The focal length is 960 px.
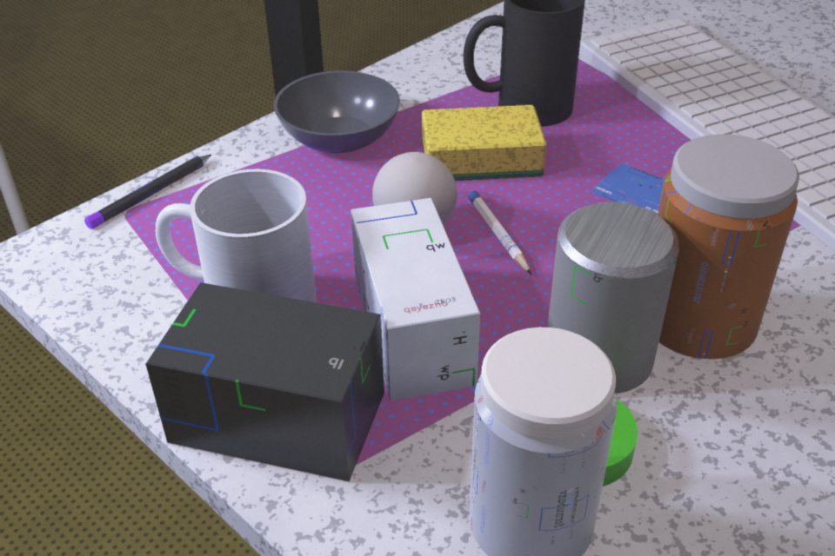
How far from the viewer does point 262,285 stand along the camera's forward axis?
2.111 feet

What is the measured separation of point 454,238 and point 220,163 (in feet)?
0.76

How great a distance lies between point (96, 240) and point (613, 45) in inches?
21.48

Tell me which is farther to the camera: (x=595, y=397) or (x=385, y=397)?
(x=385, y=397)

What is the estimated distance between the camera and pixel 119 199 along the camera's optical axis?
792 millimetres

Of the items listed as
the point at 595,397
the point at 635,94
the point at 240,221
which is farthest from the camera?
the point at 635,94

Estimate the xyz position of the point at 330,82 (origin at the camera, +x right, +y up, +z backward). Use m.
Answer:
(-0.082, 0.184, -0.900)

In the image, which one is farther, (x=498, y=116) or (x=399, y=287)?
(x=498, y=116)

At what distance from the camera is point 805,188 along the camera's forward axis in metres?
0.79

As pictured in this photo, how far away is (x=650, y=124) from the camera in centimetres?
89.3

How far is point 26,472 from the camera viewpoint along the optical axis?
1721 millimetres

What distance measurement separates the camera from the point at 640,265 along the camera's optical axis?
0.57m

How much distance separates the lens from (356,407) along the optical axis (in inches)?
22.40

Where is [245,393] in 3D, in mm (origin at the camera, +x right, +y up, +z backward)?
(-99, -67, -553)

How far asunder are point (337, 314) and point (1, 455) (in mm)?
1394

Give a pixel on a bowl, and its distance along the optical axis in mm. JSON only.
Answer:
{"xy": [337, 109], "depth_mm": 902}

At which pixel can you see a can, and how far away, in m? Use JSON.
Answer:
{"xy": [615, 283], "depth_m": 0.568}

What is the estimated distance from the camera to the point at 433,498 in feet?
1.88

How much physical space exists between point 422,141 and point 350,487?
1.258 ft
